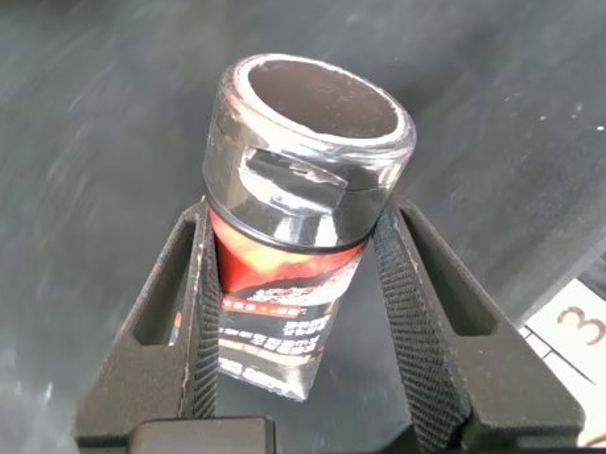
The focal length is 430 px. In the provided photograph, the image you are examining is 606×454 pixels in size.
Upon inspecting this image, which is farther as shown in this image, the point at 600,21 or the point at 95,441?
the point at 600,21

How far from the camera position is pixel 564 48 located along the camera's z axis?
243 mm

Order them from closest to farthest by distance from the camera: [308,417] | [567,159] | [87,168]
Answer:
[87,168] < [567,159] < [308,417]

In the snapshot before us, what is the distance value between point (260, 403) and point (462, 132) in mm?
211

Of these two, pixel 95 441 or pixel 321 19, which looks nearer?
pixel 95 441

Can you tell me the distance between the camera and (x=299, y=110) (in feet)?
0.296

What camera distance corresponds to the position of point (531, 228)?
11.05 inches

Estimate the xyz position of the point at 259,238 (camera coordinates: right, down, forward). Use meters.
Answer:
(-0.010, 0.003, 0.099)

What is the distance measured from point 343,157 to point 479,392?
0.048 meters

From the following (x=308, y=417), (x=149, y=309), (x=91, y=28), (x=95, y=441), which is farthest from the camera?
(x=308, y=417)

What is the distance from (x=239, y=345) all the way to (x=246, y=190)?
56 mm

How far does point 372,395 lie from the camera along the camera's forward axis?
30.3 cm

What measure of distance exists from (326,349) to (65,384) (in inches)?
6.58

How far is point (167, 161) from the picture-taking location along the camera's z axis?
0.220 metres

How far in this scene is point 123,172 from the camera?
8.56 inches

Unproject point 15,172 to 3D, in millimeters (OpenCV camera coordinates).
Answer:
(-149, -28, 206)

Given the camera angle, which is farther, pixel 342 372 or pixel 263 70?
pixel 342 372

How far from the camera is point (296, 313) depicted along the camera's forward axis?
11.5cm

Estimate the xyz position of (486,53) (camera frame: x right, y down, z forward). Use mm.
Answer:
(96, -92, 235)

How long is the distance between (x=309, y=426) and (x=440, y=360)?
0.255 meters

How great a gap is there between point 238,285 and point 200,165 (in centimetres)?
13.0

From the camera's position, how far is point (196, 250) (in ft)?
0.312

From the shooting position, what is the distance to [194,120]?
0.710 ft
